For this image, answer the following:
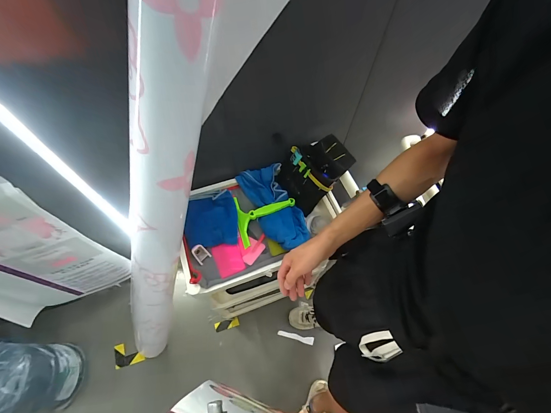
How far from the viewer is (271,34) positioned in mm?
519

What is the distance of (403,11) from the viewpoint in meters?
0.604

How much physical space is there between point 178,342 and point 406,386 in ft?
3.764

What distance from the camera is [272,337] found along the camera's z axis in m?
1.311

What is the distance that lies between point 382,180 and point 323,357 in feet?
3.559

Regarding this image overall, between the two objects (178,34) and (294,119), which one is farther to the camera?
(294,119)

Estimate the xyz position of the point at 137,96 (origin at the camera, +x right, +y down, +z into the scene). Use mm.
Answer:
(-213, -171, 413)

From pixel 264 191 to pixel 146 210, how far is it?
0.352 m

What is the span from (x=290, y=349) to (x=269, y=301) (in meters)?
0.249

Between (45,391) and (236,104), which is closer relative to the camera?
(236,104)

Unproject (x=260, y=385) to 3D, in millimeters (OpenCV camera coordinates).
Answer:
(-70, 815, 1210)

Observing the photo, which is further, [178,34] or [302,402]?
[302,402]

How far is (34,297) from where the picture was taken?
108.6 cm

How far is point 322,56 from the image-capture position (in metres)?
0.609

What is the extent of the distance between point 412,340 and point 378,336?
78mm

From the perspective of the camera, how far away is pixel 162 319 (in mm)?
966

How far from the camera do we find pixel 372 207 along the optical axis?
46.4cm

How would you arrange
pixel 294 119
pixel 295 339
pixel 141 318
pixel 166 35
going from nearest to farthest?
pixel 166 35, pixel 294 119, pixel 141 318, pixel 295 339

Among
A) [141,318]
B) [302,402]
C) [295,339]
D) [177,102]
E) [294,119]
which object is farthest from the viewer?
[295,339]

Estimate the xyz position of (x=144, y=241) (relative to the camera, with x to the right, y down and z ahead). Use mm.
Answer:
(-355, 95, 721)

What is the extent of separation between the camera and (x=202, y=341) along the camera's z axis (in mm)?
1287

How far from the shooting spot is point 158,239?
73.2 centimetres

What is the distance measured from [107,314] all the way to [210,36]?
1.359 metres
